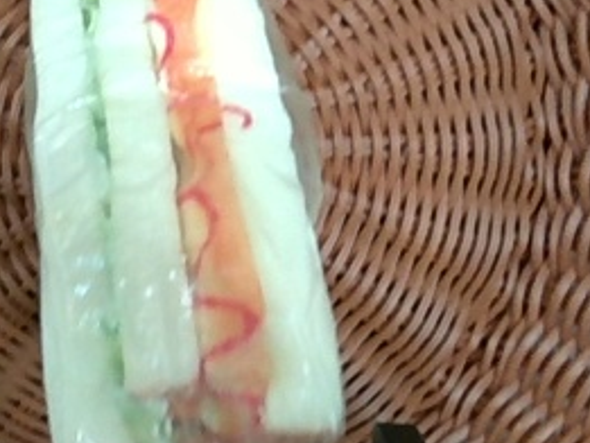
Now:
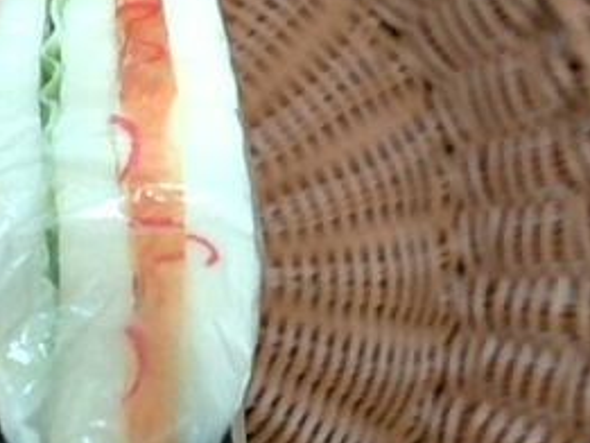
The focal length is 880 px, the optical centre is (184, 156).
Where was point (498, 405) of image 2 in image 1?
[583, 273]
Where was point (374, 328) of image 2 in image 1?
[460, 199]
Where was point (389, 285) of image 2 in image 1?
[476, 157]
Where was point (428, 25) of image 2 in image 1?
out of view
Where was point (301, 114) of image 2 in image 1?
out of view
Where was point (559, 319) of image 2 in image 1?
out of view
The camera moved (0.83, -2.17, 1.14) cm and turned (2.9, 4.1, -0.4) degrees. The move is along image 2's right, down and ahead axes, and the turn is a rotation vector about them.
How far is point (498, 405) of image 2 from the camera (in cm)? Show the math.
Same point in image 1: (583, 273)
Lens distortion: small
Without the rotation = (583, 273) rotated by (-2.9, -4.1, 0.4) degrees = (511, 317)
Disparity in y = 317 − 405 = -88 px
Pixels from centre = 317 − 156 = 161 px
Depth = (focal length × move down − pixels from centre × move ahead) / disparity = (880 × (-2.17) − 161 × 1.14) / (-88) = (-1909.6 − 183.54) / (-88) = -2093.14 / (-88) = 23.8 cm
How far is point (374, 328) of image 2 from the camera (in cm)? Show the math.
Same point in image 1: (460, 199)
Lens distortion: small
Without the rotation = (460, 199) rotated by (-2.9, -4.1, 0.4) degrees = (393, 244)
Disparity in y = 244 − 328 = -84 px
Pixels from centre = 244 − 156 = 88 px
Depth = (focal length × move down − pixels from centre × move ahead) / disparity = (880 × (-2.17) − 88 × 1.14) / (-84) = (-1909.6 − 100.32) / (-84) = -2009.92 / (-84) = 23.9 cm
